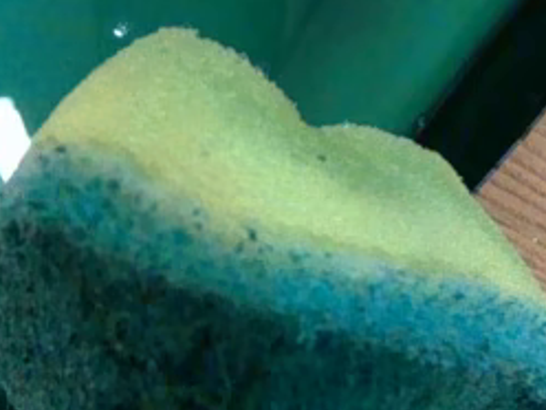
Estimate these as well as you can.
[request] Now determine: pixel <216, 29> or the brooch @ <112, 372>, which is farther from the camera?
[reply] brooch not found
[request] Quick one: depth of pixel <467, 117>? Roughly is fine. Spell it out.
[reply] twenty centimetres
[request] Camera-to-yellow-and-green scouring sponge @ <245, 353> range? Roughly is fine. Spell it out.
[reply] six centimetres
